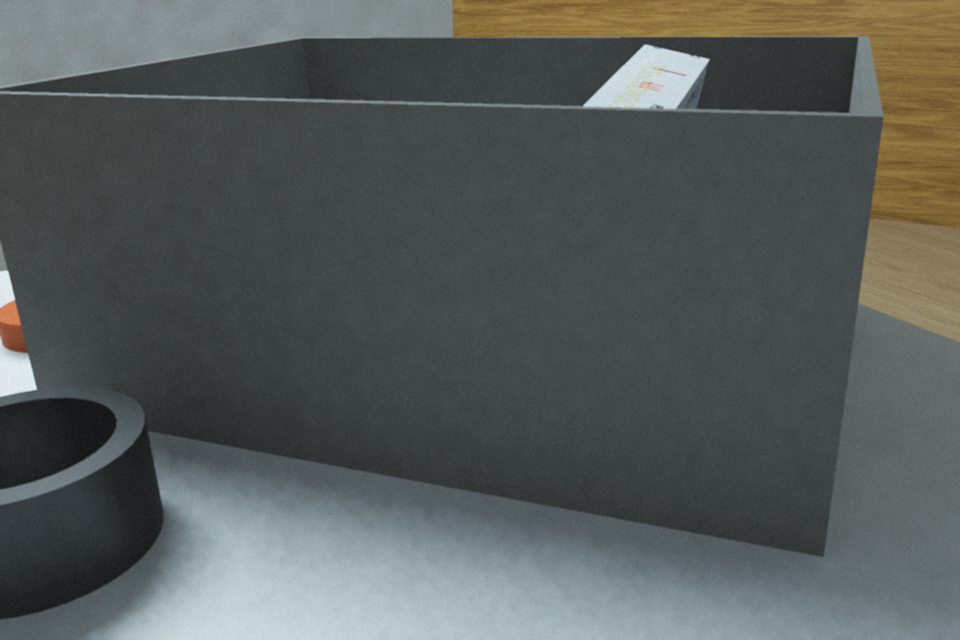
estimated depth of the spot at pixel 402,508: 38.9 centimeters
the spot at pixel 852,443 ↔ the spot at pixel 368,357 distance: 23.4 centimeters
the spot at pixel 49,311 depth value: 45.5 centimeters
